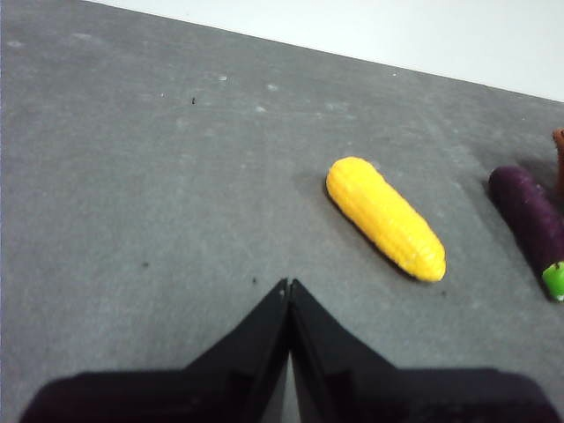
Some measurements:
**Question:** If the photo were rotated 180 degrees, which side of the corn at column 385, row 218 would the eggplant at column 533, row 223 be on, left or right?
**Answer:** left

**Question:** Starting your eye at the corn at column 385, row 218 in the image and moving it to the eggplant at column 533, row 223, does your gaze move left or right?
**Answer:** right

